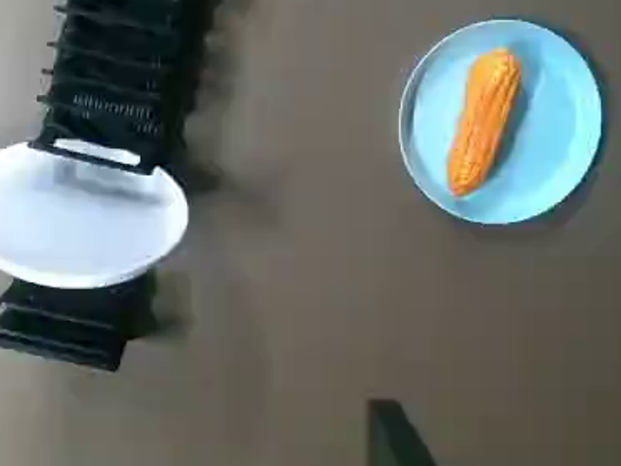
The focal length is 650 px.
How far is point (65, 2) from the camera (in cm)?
59.0
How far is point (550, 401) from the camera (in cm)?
63.0
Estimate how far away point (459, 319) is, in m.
0.622
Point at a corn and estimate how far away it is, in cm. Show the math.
Position in the image: (493, 79)
Opposite edges: (465, 194), (501, 49)
Size in the image = sqrt((501 - 465)^2 + (194 - 49)^2) = 149 px
Real size: about 13.1 cm
Distance from the camera = focal length * real size / size in the image = 650 * 13.1 / 149 = 57.1 cm
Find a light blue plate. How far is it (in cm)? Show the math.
Position in the image: (553, 134)
Opposite edges: (399, 121), (601, 121)
Size in the image = 601 - 399 = 202 px
Real size: about 18.3 cm
Distance from the camera = focal length * real size / size in the image = 650 * 18.3 / 202 = 58.9 cm
